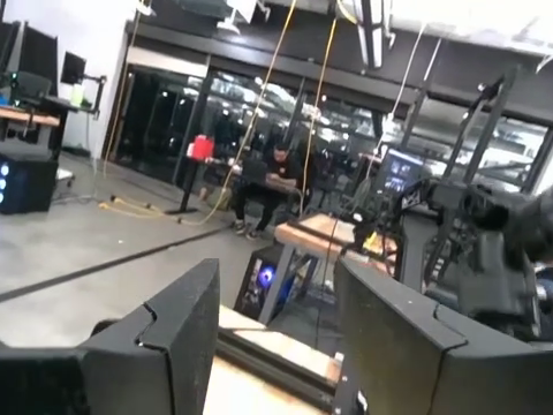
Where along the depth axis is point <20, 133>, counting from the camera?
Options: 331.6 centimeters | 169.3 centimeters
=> 331.6 centimeters
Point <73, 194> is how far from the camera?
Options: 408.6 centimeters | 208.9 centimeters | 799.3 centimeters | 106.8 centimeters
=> 408.6 centimeters
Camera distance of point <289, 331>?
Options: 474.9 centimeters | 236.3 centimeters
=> 236.3 centimeters
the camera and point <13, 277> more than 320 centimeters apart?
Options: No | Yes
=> No
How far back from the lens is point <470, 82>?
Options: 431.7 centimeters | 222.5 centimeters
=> 431.7 centimeters
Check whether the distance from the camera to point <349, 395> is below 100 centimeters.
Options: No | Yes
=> Yes
